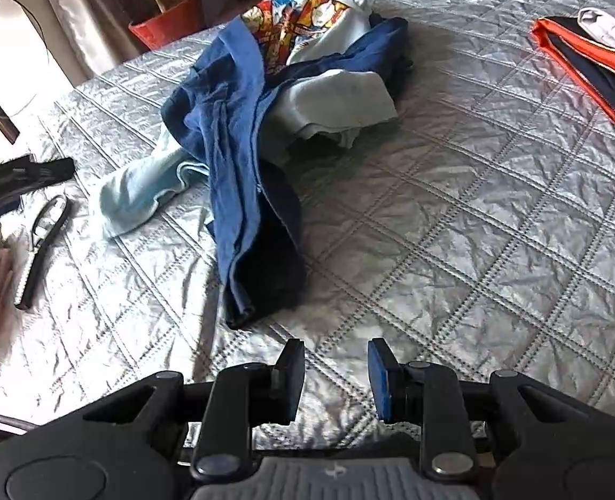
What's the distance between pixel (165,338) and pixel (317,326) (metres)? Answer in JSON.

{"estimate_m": 0.11}

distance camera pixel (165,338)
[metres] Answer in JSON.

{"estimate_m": 0.25}

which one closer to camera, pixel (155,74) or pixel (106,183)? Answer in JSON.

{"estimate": "pixel (106,183)"}

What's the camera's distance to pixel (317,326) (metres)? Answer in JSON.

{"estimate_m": 0.23}

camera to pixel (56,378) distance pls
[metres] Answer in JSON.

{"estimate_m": 0.26}

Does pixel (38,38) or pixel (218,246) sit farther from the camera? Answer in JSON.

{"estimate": "pixel (38,38)"}

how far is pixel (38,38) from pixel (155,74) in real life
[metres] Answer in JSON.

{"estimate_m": 0.65}

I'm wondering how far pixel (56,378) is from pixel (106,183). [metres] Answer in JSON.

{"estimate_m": 0.17}

